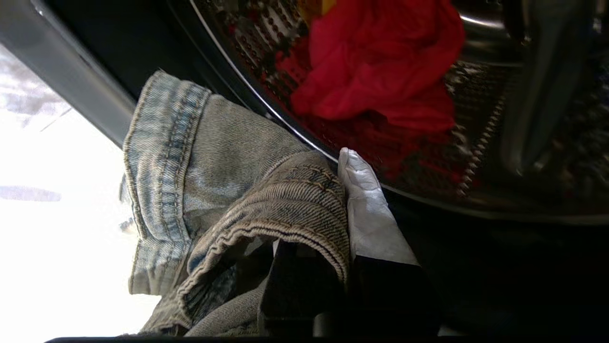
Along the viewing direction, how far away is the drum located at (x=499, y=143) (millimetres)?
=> 387 mm
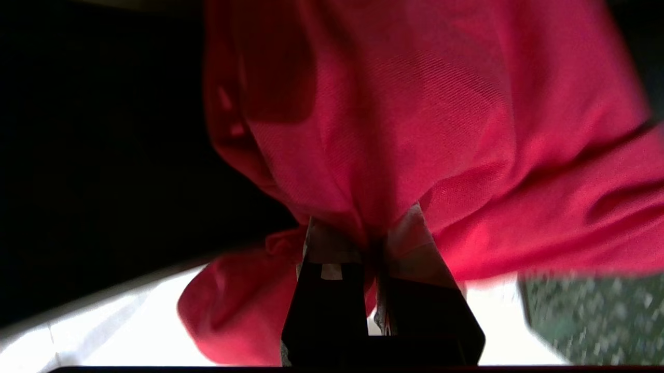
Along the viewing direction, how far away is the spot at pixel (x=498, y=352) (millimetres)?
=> 690 mm
